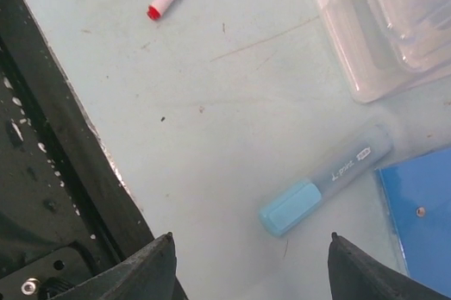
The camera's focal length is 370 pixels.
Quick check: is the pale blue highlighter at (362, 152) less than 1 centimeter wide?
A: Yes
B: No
B
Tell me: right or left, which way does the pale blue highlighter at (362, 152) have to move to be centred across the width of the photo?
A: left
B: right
A
